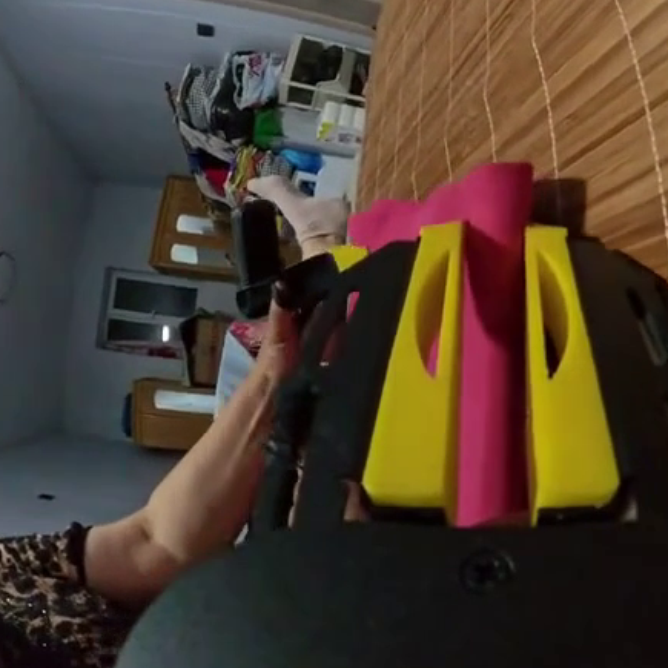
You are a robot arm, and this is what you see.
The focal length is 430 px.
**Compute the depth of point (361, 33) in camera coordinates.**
Roughly 2458 mm.

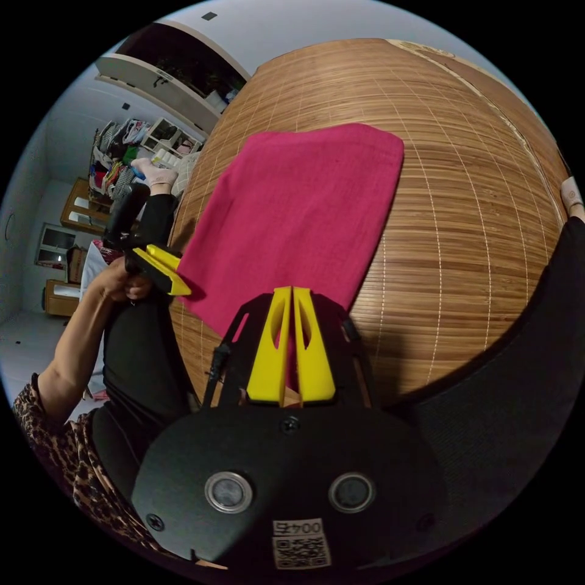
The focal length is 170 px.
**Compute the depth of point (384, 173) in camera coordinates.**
Roughly 166 mm.

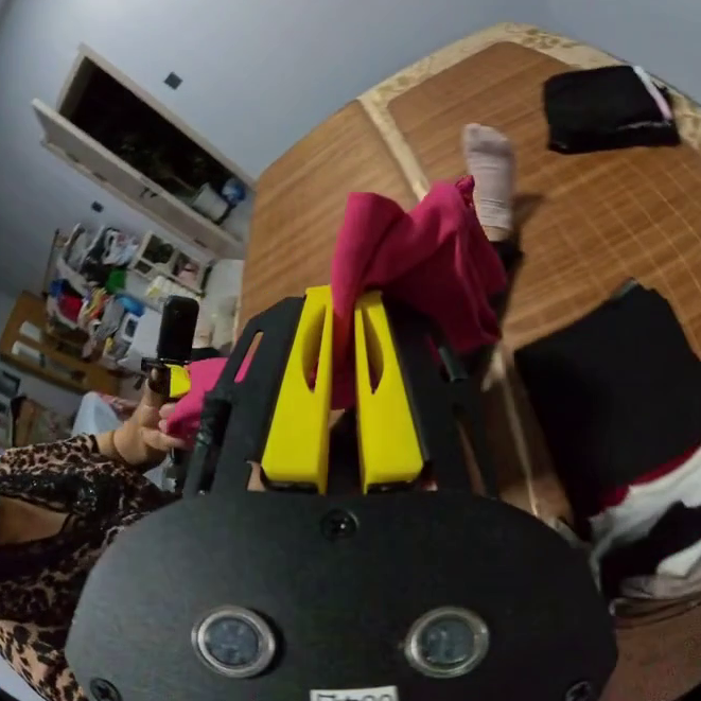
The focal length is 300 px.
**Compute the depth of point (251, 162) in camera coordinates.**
Roughly 2195 mm.

